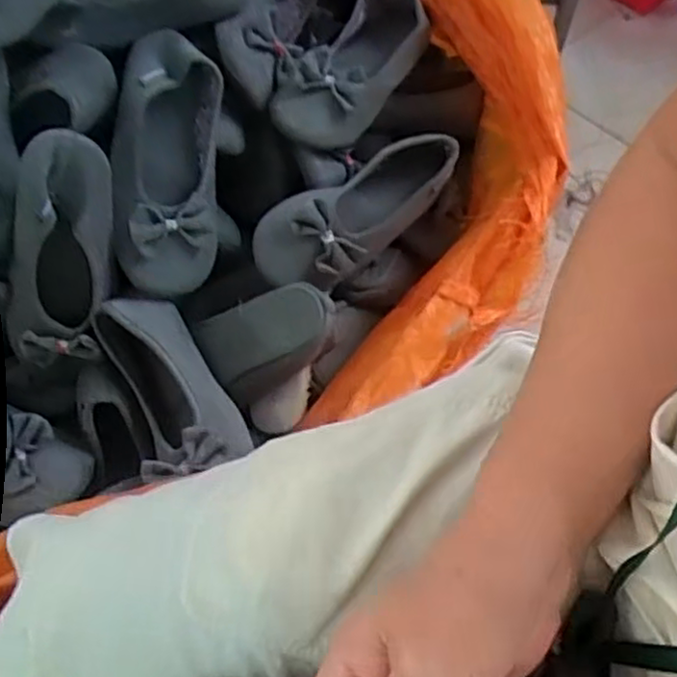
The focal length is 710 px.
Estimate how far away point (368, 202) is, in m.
0.65
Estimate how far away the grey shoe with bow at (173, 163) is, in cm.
64.5
